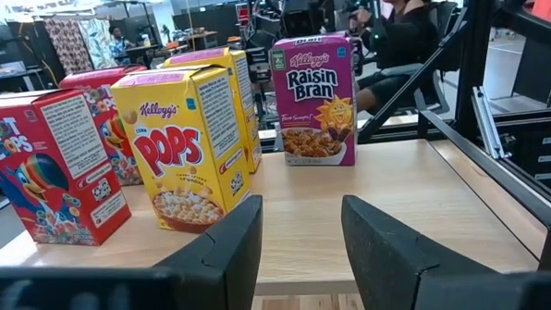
Q1. Now find how far the yellow box located at x=186, y=146 is from the spot at x=348, y=224.
A: 14.2 cm
B: 29.6 cm
A1. A

Q2. depth of the yellow box located at x=186, y=146
A: 61.9 cm
B: 20.7 cm
C: 35.8 cm
D: 107.1 cm
A2. B

Q3. Please tell me the depth of the spot at x=413, y=130 as seen from the camera.
A: 177.3 cm
B: 111.9 cm
C: 70.6 cm
D: 44.5 cm
A3. C

Q4. The spot at x=413, y=130 is how far from the spot at x=545, y=79?
A: 562.4 cm
B: 307.7 cm
A4. B

